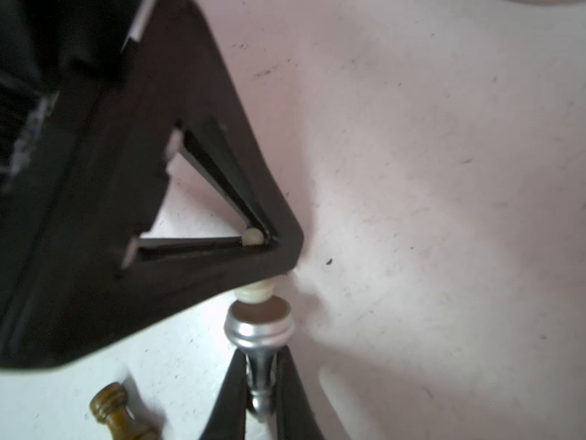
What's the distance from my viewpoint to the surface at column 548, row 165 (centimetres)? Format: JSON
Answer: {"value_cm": 9.5}
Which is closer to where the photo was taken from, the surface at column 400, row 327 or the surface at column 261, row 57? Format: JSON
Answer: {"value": "surface at column 400, row 327"}
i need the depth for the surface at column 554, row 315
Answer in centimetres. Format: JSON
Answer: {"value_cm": 8.7}
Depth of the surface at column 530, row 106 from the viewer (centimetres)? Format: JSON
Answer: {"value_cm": 9.9}
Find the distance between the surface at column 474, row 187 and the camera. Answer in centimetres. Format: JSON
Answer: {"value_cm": 9.7}
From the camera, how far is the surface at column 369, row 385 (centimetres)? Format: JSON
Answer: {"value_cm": 9.3}
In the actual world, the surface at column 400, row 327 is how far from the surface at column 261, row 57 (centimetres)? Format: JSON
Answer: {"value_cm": 13.3}
